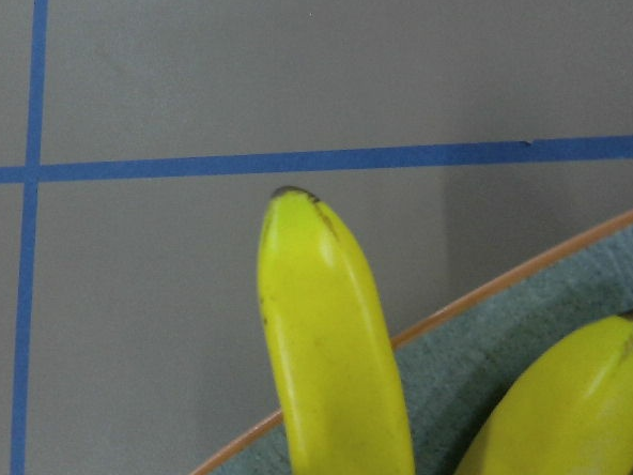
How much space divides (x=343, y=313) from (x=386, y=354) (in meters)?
0.017

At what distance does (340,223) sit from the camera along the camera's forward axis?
0.139 m

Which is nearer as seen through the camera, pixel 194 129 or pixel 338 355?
pixel 338 355

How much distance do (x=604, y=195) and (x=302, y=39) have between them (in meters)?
0.162

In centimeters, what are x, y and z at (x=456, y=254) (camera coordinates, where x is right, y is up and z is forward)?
(6.5, -0.8, 23.0)

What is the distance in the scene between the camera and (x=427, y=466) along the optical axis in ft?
0.612

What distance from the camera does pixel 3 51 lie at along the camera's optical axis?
12.06 inches

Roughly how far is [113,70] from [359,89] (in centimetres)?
14.5

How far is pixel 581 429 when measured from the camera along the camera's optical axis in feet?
0.462

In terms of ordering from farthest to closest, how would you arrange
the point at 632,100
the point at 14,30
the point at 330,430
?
the point at 14,30
the point at 632,100
the point at 330,430

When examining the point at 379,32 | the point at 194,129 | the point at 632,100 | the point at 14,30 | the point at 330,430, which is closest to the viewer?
the point at 330,430

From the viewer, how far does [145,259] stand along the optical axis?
272mm

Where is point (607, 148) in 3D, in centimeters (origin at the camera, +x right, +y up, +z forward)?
(12.7, 3.9, 21.7)

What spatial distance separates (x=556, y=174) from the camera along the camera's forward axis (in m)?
0.221

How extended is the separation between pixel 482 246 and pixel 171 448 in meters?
0.189

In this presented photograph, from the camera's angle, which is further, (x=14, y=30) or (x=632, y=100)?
(x=14, y=30)

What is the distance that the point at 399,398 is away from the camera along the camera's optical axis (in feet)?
0.455

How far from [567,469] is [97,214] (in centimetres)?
25.3

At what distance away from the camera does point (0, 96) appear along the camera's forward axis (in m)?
0.305

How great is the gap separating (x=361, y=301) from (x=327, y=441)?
38 millimetres

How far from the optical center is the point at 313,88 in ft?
0.830

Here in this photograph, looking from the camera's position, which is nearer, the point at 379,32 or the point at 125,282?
the point at 379,32

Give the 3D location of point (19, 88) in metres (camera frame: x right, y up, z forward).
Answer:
(-0.181, 0.091, 0.301)
